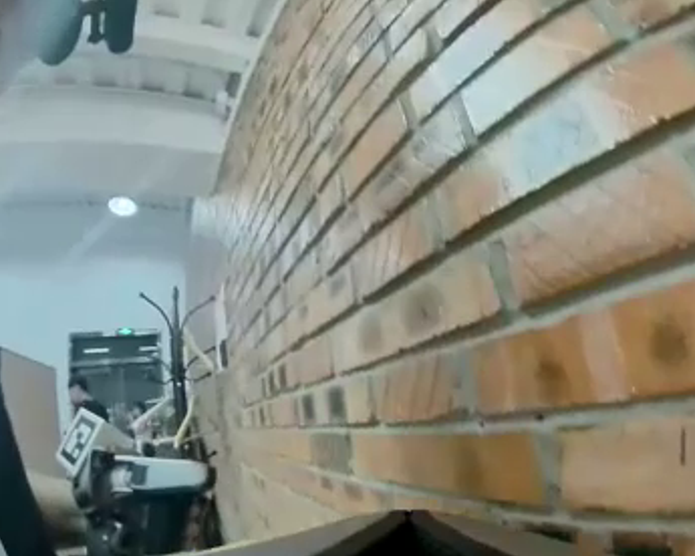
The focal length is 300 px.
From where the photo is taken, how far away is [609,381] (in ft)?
0.366

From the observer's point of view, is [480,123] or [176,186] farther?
[176,186]

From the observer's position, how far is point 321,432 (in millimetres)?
385

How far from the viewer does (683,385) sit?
8.0cm

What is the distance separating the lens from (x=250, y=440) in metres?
0.780

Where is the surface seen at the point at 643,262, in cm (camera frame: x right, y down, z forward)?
(14.0, -1.7, 10.8)

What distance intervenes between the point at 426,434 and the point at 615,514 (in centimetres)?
15.2

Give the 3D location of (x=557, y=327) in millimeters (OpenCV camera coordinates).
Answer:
(116, 22, 143)

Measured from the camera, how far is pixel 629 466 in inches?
3.54

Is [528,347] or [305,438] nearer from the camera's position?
[528,347]

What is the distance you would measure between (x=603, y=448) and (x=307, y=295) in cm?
39.5

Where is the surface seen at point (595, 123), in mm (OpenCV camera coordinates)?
(132, -98, 138)

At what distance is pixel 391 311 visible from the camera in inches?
10.85

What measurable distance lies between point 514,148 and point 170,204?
736.8 centimetres

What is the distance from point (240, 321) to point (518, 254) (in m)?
0.817

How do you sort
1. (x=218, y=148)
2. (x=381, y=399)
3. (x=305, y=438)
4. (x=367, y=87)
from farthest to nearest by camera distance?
(x=218, y=148)
(x=305, y=438)
(x=367, y=87)
(x=381, y=399)

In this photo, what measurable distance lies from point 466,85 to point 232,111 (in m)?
1.655

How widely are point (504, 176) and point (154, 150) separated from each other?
1.911 metres

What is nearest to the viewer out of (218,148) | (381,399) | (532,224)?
(532,224)

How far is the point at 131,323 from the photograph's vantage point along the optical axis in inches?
200.43

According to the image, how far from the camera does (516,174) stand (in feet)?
0.592

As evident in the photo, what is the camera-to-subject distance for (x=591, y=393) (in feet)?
0.387
